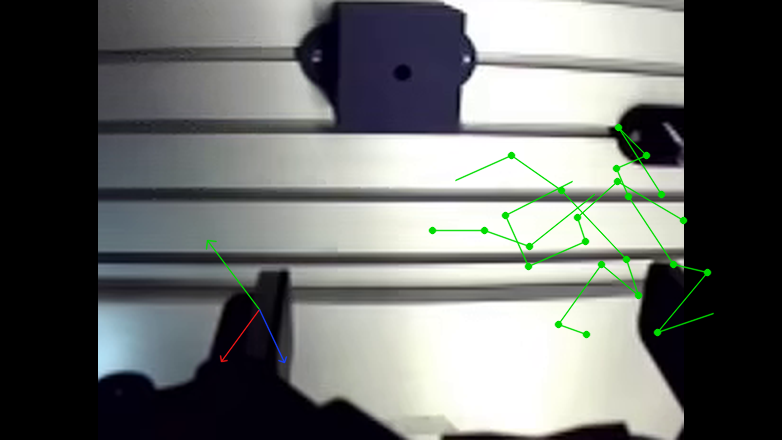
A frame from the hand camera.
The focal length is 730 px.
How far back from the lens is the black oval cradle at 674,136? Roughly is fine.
510 millimeters
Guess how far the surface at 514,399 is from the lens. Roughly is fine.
595 millimeters
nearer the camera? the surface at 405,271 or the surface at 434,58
the surface at 434,58
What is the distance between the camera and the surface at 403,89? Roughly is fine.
425 millimeters
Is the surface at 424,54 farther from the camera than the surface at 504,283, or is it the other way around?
the surface at 504,283
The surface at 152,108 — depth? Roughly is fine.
478 millimeters
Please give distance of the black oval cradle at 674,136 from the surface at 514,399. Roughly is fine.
250 millimeters
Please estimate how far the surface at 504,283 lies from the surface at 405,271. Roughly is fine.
79 millimeters
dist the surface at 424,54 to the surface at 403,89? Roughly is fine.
24 millimeters
